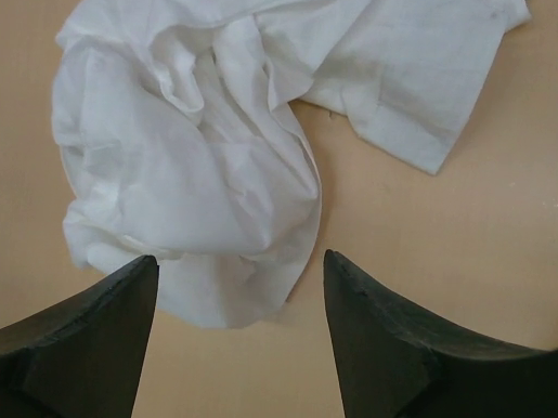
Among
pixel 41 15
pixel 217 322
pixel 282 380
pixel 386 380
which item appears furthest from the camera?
pixel 41 15

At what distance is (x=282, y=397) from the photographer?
0.323 metres

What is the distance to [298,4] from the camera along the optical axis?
0.290 meters

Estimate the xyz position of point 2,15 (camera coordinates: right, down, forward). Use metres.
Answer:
(-0.286, -0.200, 0.422)

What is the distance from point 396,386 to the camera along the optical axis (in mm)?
74

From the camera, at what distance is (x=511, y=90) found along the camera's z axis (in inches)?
11.19

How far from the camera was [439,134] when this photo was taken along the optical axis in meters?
0.295

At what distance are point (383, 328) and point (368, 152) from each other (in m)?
0.240

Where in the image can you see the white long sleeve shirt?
(198, 129)

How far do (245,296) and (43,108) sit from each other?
0.280m

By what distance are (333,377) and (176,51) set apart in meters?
0.253

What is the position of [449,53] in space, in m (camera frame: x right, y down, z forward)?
(0.111, -0.101, 0.284)

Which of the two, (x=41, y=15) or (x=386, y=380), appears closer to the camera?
(x=386, y=380)

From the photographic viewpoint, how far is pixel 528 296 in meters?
0.278

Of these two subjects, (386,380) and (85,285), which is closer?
(386,380)

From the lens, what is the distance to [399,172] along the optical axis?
11.94 inches

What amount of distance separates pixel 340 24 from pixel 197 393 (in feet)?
0.977

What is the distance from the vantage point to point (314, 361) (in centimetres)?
31.7
